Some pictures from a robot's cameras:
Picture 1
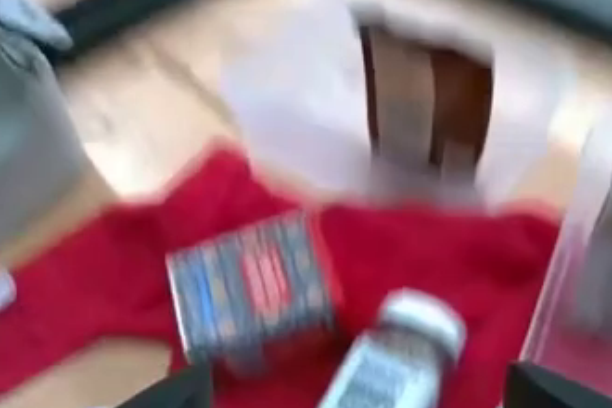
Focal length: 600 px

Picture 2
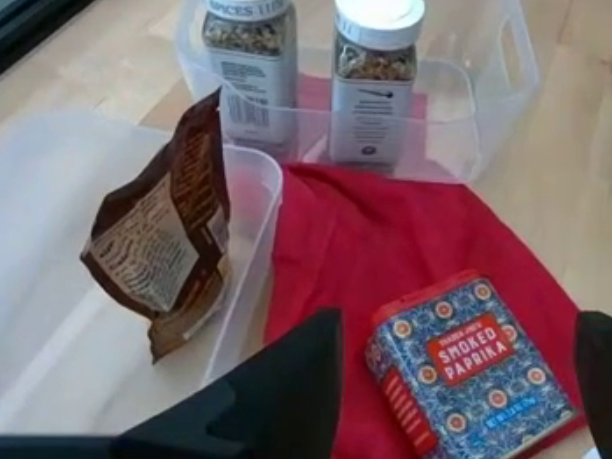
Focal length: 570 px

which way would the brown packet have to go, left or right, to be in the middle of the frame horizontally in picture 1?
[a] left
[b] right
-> [a] left
